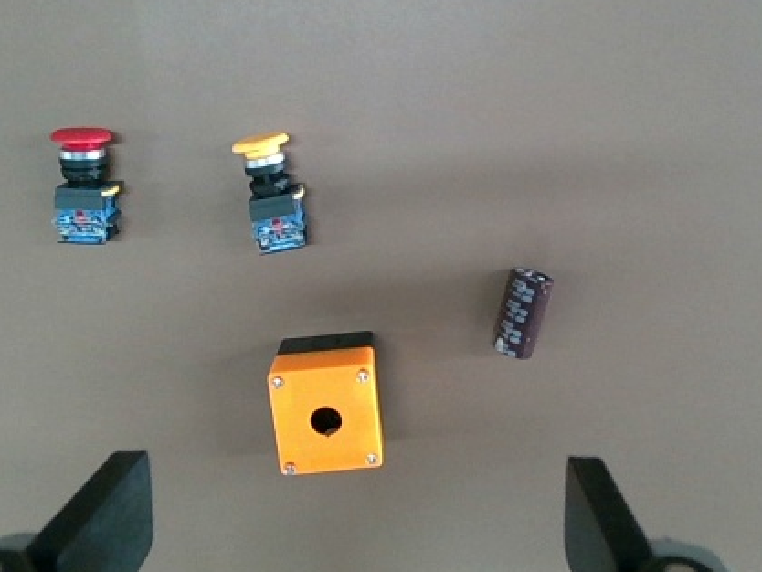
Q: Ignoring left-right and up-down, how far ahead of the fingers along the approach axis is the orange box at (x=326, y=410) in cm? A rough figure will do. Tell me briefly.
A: 32 cm forward.
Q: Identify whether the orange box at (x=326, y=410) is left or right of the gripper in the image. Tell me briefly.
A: Left, that's it.
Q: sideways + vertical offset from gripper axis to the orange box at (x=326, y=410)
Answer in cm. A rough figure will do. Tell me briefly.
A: Move 5 cm left and 11 cm down.
